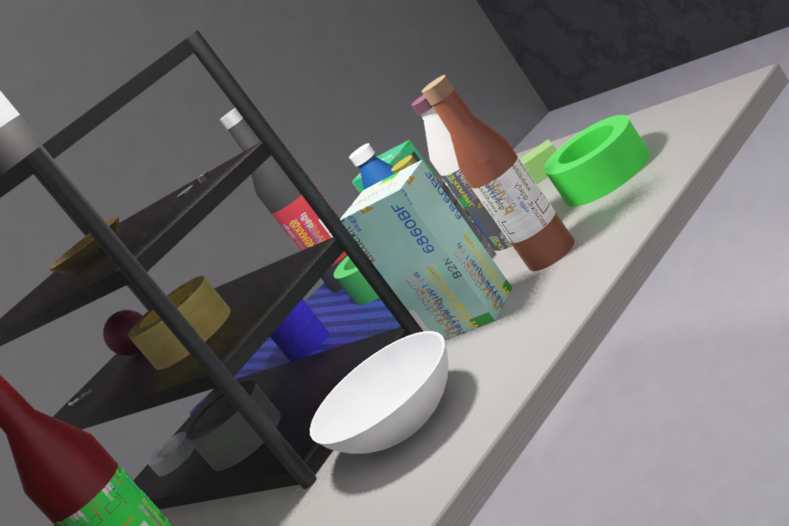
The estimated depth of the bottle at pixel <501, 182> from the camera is 1123mm.
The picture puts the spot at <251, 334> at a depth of 1070mm.
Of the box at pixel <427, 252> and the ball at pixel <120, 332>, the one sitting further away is the ball.
